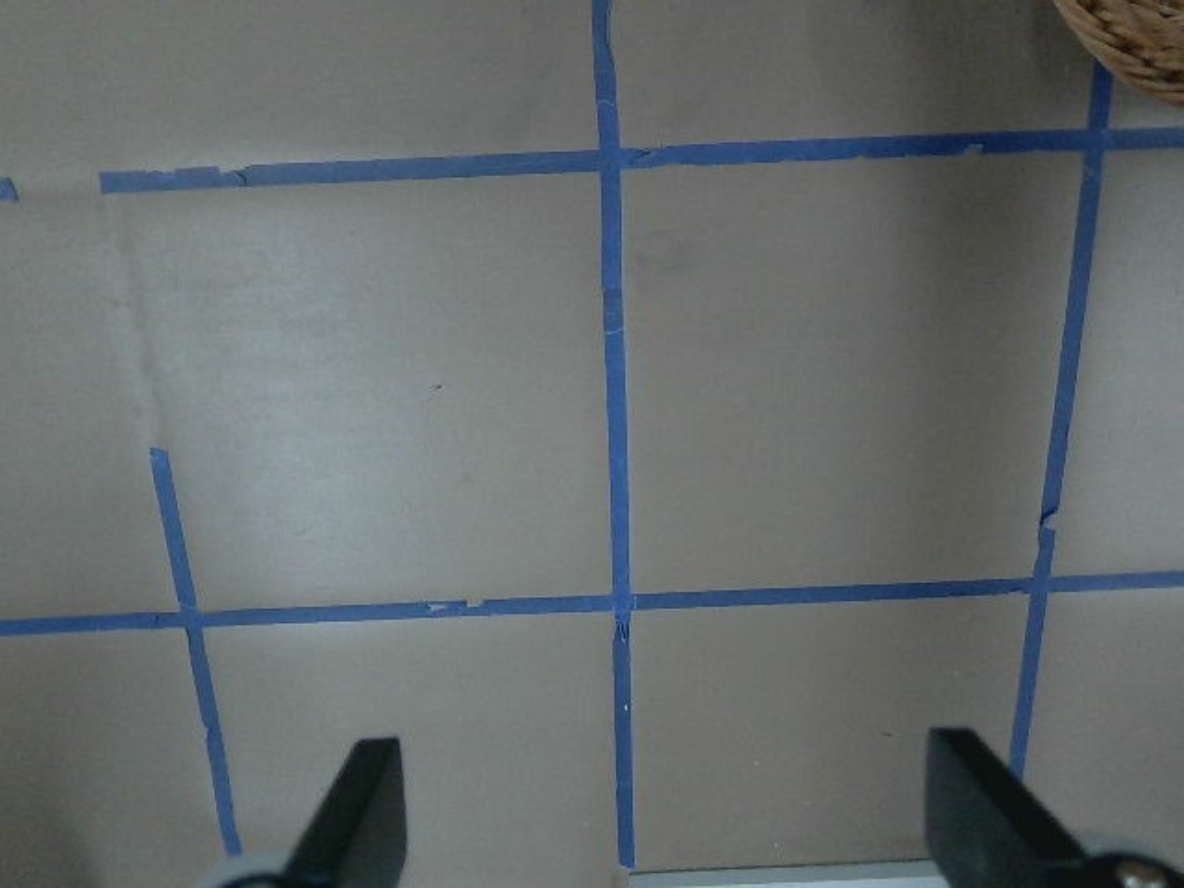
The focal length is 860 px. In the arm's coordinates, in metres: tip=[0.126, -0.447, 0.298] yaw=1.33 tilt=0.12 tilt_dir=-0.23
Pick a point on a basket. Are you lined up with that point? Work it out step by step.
Basket: at (1133, 36)
Where the gripper would land: (617, 422)
Error right in the picture ≈ 0.203 m
Error up in the picture ≈ 0.167 m
Picture right, in the arm's axes = (cos(yaw), sin(yaw)) = (cos(1.33), sin(1.33)) = (0.238, 0.971)
Picture up, in the arm's axes = (-sin(yaw), cos(yaw)) = (-0.971, 0.238)
Move = error right · picture right + error up · picture up = 0.203 · (0.238, 0.971) + 0.167 · (-0.971, 0.238) = (-0.114, 0.237) m
Goal = tip + move = (0.126, -0.447) + (-0.114, 0.237) = (0.012, -0.210) m
Distance to move = √((-0.114)² + 0.237²) = 0.263 m
Lined up (within 0.02 m)? 0.263 ≥ 0.02, so no
